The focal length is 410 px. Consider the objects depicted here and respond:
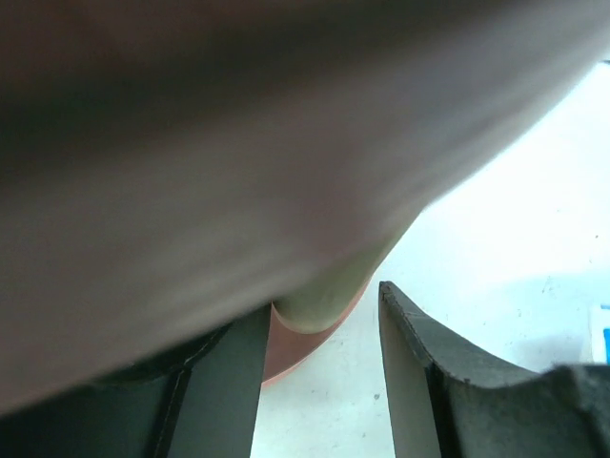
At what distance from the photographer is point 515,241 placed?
0.386 m

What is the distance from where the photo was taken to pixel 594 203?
0.405 metres

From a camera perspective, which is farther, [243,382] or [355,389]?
[355,389]

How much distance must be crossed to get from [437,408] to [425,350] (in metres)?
0.018

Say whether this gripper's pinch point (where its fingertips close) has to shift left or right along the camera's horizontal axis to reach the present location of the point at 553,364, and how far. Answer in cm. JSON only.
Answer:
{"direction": "right", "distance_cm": 21.6}

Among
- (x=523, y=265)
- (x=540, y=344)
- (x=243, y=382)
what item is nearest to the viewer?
(x=243, y=382)

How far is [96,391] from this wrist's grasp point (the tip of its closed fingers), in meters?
0.106

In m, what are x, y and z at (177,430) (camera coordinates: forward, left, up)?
(0.065, 0.020, -0.031)

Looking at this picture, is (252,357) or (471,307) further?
(471,307)

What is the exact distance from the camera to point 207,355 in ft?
0.267

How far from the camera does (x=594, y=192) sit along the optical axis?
1.340 feet

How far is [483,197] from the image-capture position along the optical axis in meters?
0.401

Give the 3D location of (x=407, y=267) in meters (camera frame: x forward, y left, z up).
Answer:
(0.373, -0.095, -0.035)

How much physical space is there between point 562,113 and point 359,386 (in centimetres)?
37.2

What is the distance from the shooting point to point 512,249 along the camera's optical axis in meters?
0.384

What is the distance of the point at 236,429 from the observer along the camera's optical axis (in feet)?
0.332

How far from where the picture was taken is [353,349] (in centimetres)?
34.8

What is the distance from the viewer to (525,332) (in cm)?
35.8

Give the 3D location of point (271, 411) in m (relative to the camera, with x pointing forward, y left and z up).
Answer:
(0.330, 0.027, -0.146)

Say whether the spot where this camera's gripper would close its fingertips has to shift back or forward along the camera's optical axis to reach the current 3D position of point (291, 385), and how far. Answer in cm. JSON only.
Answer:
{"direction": "forward", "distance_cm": 18.8}

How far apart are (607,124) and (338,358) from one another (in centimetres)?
39.9

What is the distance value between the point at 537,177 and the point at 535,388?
17.35 inches

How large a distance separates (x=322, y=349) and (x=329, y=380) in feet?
0.083

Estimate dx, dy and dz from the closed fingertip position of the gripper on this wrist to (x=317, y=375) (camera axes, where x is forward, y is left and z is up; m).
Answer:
(0.191, -0.004, -0.102)

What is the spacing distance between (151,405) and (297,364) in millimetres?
296

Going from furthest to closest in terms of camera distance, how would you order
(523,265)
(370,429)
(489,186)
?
(489,186)
(523,265)
(370,429)

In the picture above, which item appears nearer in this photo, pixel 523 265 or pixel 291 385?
pixel 291 385
